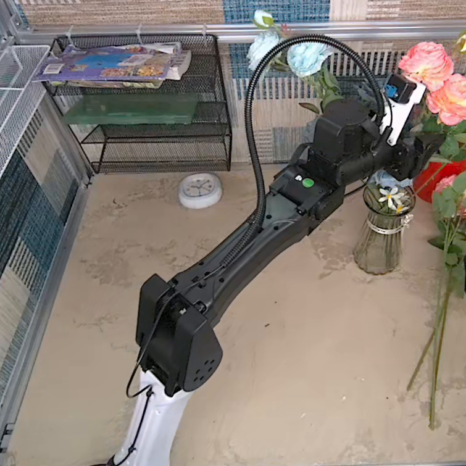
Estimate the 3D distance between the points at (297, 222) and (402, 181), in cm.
19.9
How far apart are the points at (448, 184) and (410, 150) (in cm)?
41.3
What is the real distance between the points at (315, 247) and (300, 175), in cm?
46.8
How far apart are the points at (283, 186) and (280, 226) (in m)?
0.063
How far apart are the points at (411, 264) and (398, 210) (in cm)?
20.0
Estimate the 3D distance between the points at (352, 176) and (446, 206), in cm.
44.5
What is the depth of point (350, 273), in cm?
102.8
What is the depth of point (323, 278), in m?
1.027
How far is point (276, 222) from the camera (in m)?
0.576
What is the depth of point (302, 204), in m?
0.590
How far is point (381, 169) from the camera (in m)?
0.682
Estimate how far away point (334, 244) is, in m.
1.072
